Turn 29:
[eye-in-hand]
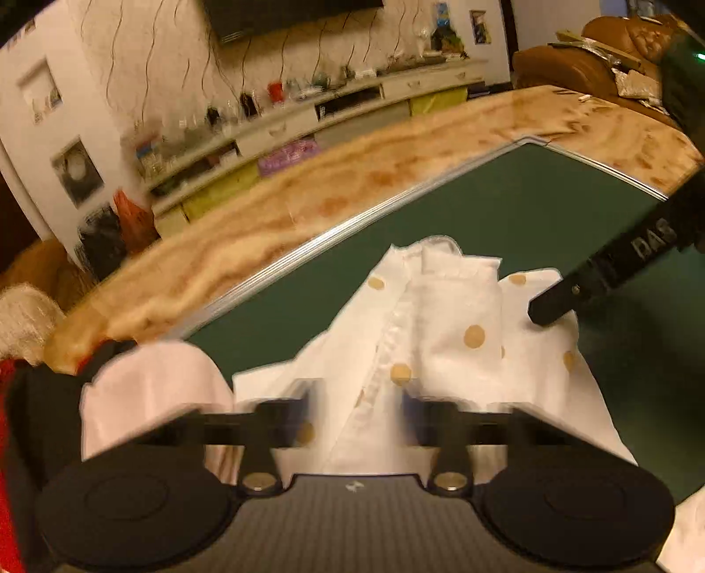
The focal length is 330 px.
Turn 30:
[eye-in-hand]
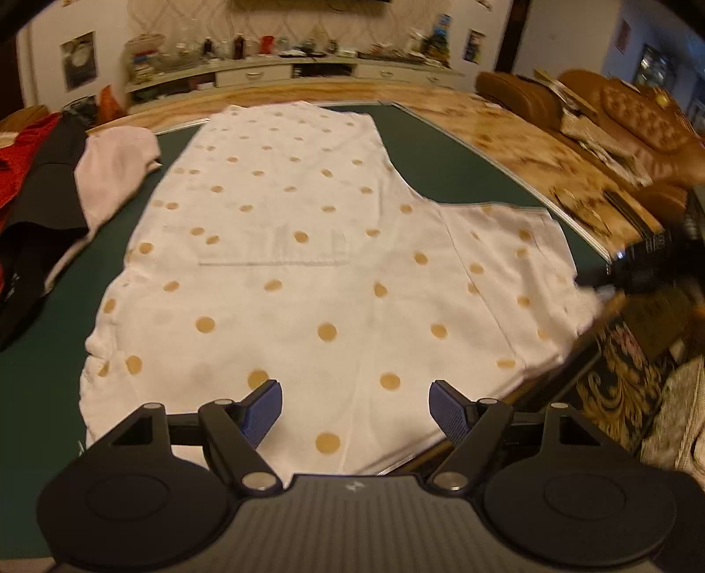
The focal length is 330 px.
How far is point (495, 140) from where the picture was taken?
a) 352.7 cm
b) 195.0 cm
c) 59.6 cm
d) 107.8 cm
c
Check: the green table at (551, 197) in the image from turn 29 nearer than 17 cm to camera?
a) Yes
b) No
b
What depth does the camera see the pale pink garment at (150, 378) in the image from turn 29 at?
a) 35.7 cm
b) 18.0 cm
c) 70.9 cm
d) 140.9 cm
b
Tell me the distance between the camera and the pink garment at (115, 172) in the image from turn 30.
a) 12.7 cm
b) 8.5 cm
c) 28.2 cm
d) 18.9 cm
c
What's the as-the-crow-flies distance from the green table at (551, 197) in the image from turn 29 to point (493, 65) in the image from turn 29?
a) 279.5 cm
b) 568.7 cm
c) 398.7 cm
a
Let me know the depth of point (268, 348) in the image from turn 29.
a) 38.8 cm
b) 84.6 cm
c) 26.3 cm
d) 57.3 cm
c
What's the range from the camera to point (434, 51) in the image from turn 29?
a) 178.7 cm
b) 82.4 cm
a
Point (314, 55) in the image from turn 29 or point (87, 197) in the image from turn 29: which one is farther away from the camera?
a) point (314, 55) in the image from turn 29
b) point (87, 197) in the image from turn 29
a
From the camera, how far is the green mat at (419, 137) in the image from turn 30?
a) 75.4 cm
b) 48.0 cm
b
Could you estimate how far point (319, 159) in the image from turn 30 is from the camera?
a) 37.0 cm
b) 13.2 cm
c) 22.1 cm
a
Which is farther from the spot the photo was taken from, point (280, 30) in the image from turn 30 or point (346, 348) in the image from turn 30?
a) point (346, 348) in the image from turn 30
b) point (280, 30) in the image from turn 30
b
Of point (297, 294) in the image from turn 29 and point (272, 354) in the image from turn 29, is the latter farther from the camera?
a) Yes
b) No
b
